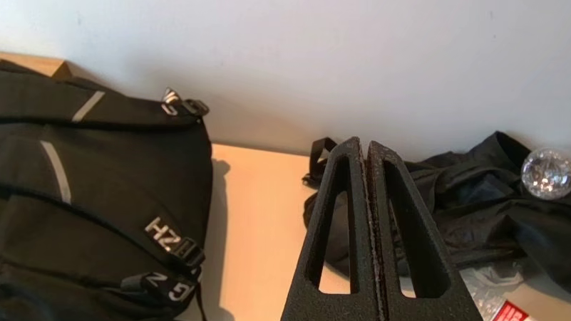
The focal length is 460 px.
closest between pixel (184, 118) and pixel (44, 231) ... pixel (44, 231)
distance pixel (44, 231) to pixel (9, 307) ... 0.079 metres
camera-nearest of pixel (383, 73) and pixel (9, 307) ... pixel (9, 307)
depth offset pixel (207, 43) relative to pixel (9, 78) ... 0.113 metres
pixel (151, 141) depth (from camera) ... 0.626 metres
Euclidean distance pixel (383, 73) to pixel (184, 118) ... 0.297 metres
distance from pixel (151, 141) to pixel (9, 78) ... 0.181 metres
